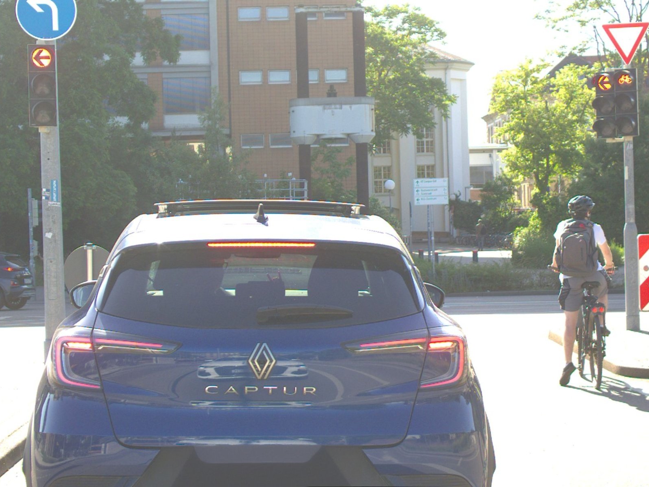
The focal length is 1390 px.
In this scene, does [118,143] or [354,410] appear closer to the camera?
[354,410]

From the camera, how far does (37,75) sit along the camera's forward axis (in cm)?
5167

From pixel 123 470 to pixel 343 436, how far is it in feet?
2.55

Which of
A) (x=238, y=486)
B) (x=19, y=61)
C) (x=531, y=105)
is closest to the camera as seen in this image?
(x=238, y=486)

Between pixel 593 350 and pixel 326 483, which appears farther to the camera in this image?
pixel 593 350

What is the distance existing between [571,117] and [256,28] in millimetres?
18527

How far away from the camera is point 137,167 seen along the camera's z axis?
201 ft

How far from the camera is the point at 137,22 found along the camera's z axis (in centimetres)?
6025

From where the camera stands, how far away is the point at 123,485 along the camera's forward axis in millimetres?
4826

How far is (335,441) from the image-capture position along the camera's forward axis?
16.1 ft

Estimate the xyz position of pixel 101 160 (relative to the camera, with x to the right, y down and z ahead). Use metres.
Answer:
(-8.46, -3.11, 52.52)

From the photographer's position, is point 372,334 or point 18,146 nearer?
point 372,334

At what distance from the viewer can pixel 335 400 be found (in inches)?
193

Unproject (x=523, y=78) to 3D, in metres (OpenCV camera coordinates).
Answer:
(11.27, -9.26, 78.79)

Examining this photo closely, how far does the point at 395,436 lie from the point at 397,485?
0.17 m

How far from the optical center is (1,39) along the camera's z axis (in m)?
50.1

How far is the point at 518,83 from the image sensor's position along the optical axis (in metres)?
79.2

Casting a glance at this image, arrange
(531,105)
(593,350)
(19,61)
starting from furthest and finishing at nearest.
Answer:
(531,105), (19,61), (593,350)

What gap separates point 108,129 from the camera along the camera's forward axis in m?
53.5

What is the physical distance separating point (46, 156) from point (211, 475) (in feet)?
158

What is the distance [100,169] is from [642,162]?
74.5 feet

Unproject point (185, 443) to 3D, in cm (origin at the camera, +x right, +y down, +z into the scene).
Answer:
(-48, 69, 485)

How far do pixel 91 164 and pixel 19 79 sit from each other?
16.1 ft
